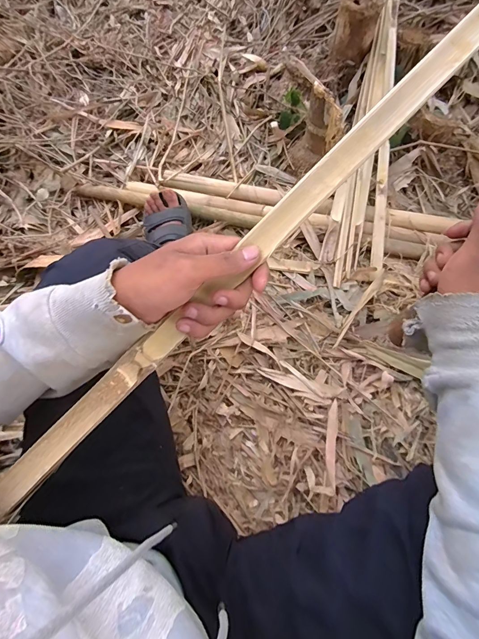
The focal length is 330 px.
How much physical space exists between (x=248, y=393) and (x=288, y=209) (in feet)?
1.674

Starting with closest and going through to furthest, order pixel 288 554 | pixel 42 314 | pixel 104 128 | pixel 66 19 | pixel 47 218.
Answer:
pixel 42 314 < pixel 288 554 < pixel 47 218 < pixel 104 128 < pixel 66 19

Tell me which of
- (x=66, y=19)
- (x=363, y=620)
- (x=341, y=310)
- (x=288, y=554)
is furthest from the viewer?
(x=66, y=19)

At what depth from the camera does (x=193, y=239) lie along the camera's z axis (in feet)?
0.878

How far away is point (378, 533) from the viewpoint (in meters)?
0.342

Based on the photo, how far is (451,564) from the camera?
0.273m

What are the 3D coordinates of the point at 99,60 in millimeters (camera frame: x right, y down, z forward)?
(-540, -998, 1109)

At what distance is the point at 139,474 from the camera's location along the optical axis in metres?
0.471

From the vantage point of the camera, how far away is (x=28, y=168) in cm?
95.1

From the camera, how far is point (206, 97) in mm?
1071

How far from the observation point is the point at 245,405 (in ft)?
2.379

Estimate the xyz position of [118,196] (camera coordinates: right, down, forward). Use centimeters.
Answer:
(-33.1, -35.4, 89.1)

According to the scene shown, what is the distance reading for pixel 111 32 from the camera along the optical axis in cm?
125.5

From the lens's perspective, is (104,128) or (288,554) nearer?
(288,554)

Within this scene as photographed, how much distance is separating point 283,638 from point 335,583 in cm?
6.5

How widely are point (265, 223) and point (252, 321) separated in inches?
19.98

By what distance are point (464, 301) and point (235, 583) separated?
39.0cm

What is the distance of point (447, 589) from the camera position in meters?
0.272

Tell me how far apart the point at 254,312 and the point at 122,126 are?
31.46 inches

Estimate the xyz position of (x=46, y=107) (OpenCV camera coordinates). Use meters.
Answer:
(-0.639, -0.712, 1.008)

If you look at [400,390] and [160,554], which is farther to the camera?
[400,390]

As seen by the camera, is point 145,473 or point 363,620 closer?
point 363,620

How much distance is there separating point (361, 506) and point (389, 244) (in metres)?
0.600
